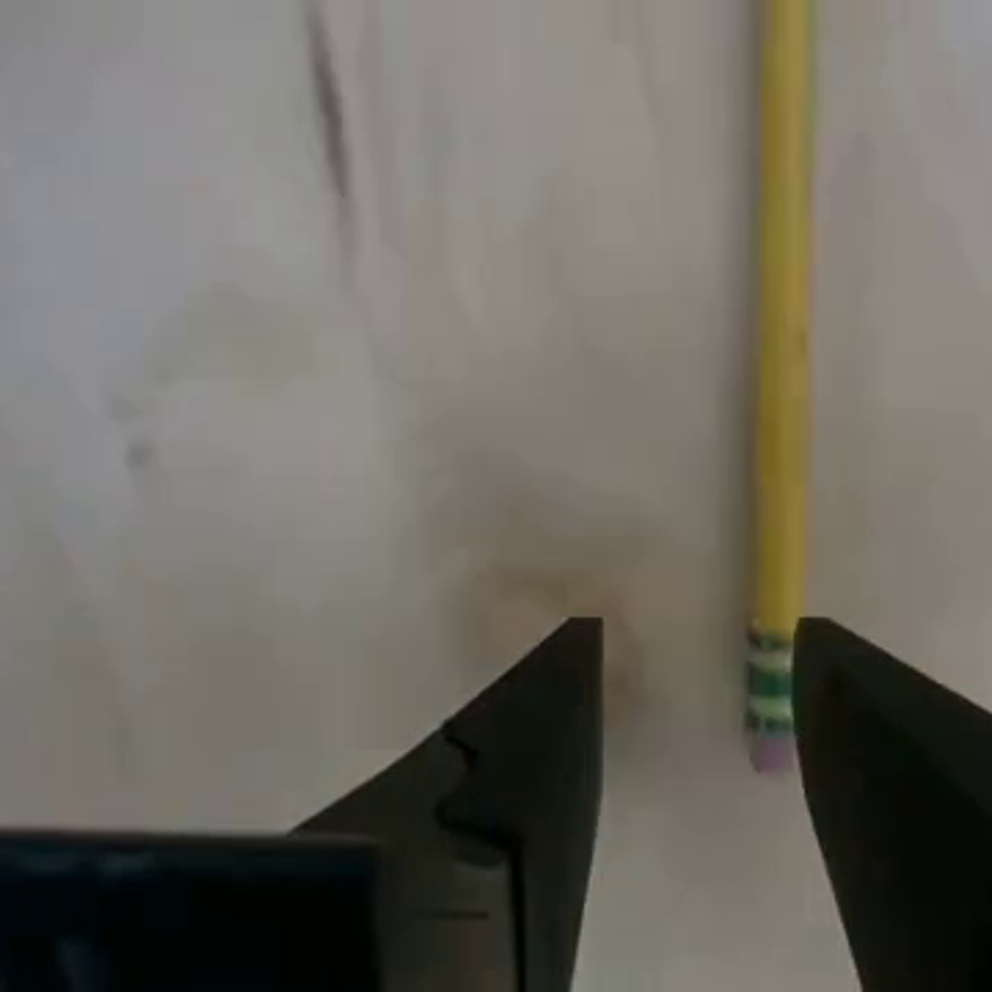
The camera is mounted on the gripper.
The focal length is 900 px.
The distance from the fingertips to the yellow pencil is 4.6 cm.
